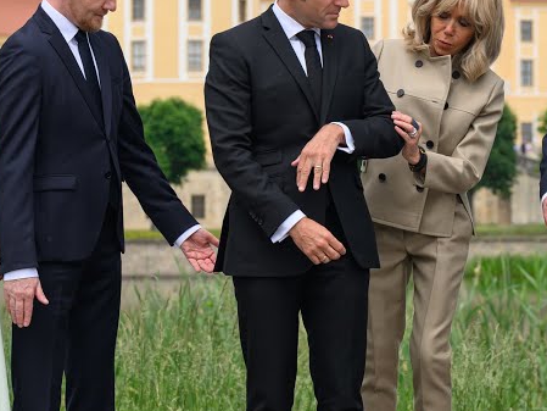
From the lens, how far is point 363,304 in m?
5.90

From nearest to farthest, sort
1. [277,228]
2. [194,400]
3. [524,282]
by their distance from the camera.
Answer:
[277,228], [194,400], [524,282]

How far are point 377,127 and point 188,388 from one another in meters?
3.88

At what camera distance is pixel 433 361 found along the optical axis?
616 centimetres

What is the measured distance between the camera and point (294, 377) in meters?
5.78

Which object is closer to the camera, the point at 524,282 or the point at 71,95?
the point at 71,95

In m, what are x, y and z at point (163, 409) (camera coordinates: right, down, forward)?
(-0.56, 1.05, 9.14)

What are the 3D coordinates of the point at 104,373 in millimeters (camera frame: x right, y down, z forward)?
(-582, 578, 6107)

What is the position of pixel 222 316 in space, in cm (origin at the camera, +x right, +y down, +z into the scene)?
(-30, 65, 1041)

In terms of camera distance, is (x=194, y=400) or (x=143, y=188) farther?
(x=194, y=400)

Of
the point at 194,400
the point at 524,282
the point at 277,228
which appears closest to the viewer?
the point at 277,228

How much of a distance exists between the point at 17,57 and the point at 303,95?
0.95 m

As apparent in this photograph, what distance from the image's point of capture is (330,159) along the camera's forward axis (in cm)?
564

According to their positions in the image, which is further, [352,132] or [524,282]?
[524,282]

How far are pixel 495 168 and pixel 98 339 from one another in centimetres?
6627

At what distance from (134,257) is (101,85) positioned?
33.7 meters

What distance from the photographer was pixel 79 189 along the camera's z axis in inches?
232

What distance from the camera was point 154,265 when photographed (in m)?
39.3

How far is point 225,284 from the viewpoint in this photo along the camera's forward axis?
35.3 ft

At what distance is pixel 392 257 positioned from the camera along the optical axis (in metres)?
6.21

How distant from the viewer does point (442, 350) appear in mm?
6165

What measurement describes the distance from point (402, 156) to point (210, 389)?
3.44m

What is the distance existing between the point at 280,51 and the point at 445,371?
4.23 ft
